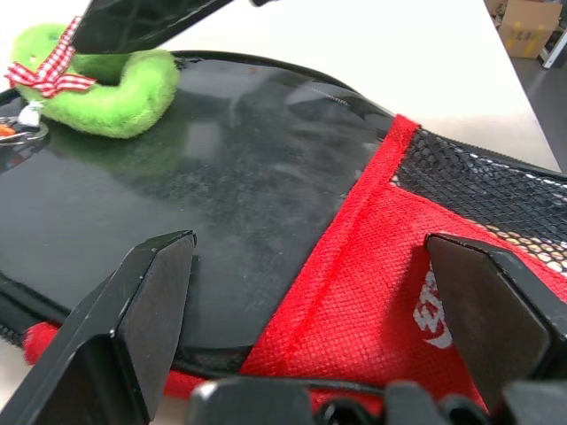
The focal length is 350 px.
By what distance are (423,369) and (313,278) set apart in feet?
0.118

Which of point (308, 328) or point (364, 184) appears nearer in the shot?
point (308, 328)

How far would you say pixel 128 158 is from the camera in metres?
0.140

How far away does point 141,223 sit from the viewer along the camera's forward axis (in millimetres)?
115

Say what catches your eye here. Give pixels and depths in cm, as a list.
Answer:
- green charm (114, 89): 14.1 cm
- case (353, 291): 9.8 cm

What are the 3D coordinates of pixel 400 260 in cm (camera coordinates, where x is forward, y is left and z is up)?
(10.4, -3.5, -1.4)

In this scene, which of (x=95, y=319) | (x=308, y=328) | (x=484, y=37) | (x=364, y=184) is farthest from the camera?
(x=484, y=37)

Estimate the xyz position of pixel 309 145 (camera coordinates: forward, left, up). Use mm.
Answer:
(140, -11, 28)

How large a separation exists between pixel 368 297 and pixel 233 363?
0.040 metres

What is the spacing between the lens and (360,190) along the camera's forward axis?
121 mm

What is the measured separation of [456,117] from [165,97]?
169 millimetres

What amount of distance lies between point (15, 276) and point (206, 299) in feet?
0.187

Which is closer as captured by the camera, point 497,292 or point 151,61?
point 497,292

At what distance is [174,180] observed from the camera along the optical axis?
0.131 meters

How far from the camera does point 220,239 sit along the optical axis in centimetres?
11.3

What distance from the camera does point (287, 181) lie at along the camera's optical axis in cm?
12.9

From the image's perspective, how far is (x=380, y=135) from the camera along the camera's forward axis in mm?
142

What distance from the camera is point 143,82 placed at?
14.2cm
